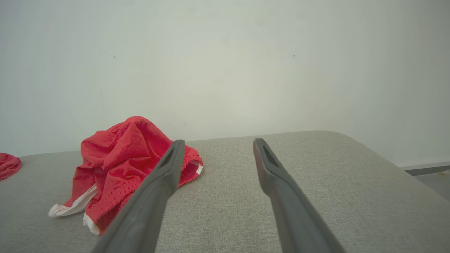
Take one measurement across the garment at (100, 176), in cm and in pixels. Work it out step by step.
True size ≈ 18.4 cm
Endpoints: (71, 213), (146, 119)
Size in pixels = √((146 - 71)² + (213 - 119)²) = 120 px
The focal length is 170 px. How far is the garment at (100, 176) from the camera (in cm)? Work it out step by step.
Depth = focal length · true size / size in pixels = 170 · 18.4 / 120 = 26.1 cm
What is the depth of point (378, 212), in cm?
22.9
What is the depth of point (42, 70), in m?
0.550
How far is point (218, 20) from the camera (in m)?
0.507
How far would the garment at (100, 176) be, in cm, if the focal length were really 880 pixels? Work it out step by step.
Depth = focal length · true size / size in pixels = 880 · 18.4 / 120 = 134.9 cm
